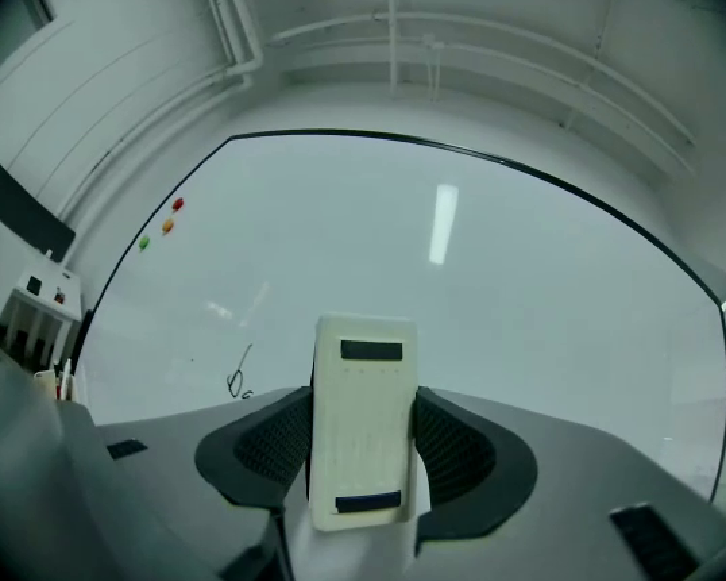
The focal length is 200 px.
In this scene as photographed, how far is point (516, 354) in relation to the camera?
126 mm

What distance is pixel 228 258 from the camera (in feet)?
0.709

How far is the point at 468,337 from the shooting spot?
0.457ft

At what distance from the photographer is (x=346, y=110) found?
100.7cm

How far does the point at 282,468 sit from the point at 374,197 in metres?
0.237

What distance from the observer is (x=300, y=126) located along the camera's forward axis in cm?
96.4

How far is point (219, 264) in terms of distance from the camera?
8.51 inches

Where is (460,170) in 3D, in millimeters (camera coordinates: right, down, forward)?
(120, -148, 215)

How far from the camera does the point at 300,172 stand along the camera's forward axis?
26.4 cm

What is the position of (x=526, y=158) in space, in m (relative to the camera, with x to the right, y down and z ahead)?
(0.814, -0.659, 0.733)

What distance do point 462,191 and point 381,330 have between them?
191mm

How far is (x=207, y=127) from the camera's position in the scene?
3.839 ft

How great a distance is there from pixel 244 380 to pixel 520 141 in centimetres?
148.5

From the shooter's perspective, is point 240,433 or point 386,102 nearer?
point 240,433

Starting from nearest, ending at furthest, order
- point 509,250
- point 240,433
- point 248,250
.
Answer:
point 240,433 → point 509,250 → point 248,250

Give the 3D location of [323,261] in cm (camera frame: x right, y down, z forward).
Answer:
(-3.8, -2.7, 18.9)

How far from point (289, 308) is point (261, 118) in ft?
5.709

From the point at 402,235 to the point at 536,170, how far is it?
0.737 feet

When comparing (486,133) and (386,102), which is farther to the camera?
(386,102)

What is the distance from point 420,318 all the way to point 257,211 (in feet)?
0.789

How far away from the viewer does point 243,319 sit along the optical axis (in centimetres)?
17.8

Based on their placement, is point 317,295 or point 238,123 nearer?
point 317,295

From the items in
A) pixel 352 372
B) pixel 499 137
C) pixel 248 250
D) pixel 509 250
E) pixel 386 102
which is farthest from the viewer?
pixel 386 102
